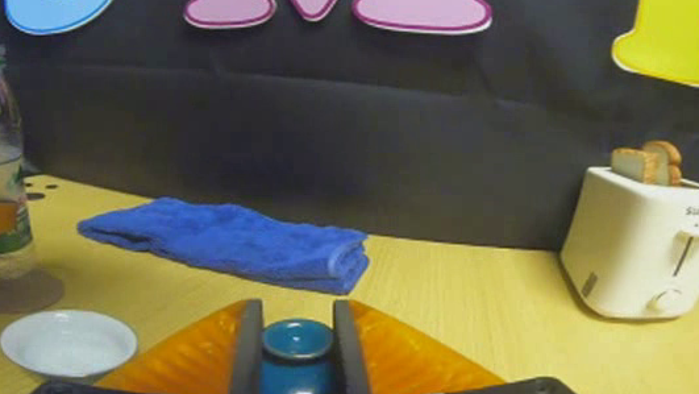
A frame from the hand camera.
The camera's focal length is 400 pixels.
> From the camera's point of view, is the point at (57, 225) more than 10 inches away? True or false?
true
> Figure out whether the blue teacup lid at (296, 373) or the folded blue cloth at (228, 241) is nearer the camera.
The blue teacup lid, it seems.
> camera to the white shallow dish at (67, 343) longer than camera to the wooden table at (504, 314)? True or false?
false
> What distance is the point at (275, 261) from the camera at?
I'd estimate 0.397 metres.
